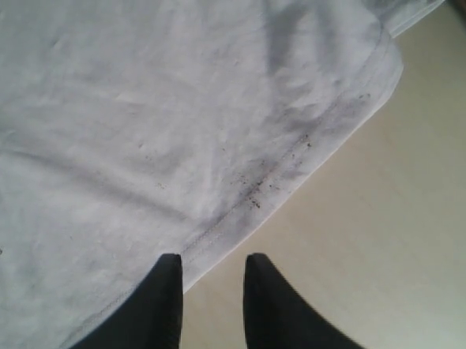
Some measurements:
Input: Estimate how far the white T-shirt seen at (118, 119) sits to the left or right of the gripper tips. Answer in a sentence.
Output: The lateral move that lines the hand up with the white T-shirt seen at (118, 119) is 55 millimetres left.
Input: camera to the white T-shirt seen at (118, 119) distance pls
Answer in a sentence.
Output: From where the picture was taken, the white T-shirt seen at (118, 119) is about 231 millimetres away.
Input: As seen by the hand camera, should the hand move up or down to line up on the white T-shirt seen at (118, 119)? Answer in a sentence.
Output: In my own camera frame, to point at the white T-shirt seen at (118, 119) I have to go up.
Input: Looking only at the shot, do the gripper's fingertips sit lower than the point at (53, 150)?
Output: Yes.
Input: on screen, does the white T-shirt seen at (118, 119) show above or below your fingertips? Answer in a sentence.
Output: The white T-shirt seen at (118, 119) appears above the fingertips in the picture.
